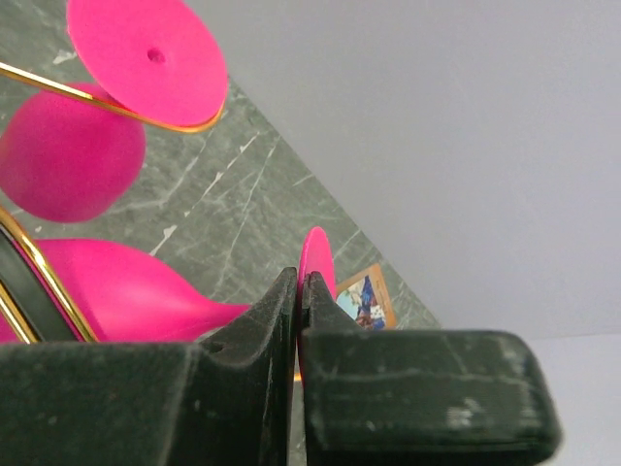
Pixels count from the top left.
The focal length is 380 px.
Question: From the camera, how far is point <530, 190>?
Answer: Somewhere near 56.8 centimetres.

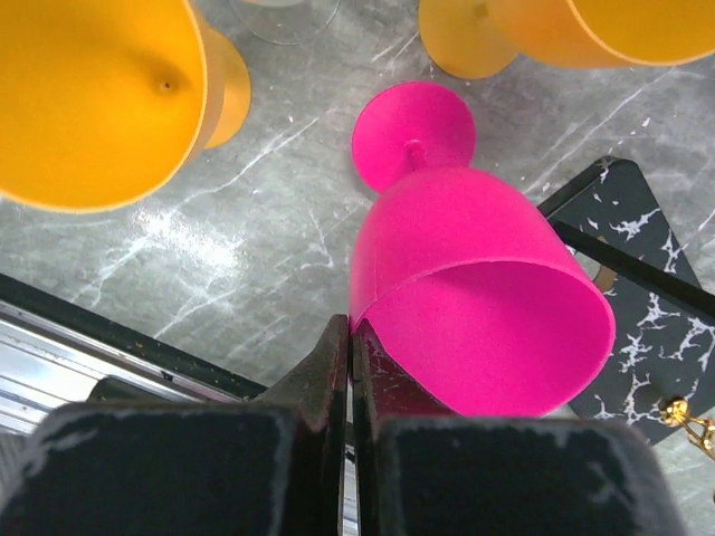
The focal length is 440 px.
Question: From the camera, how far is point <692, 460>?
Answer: Somewhere near 44.3 centimetres.

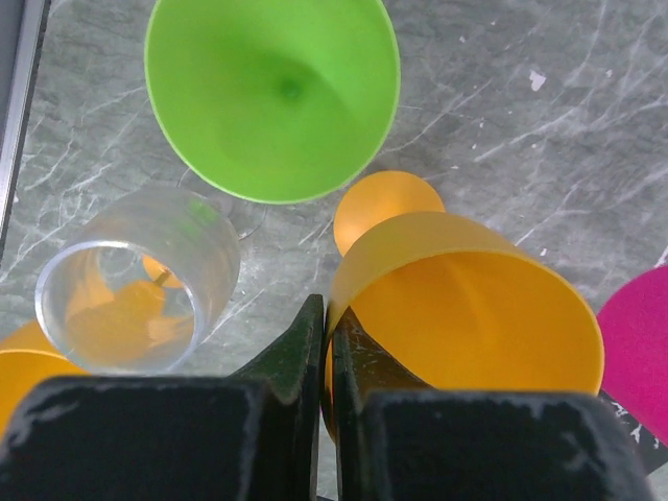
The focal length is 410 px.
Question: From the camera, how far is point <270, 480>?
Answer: Somewhere near 4.1 centimetres.

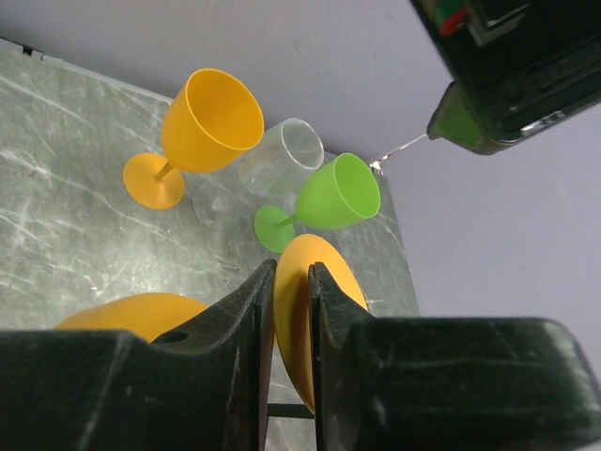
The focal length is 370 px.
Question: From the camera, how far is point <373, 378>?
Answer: Somewhere near 3.2 centimetres.

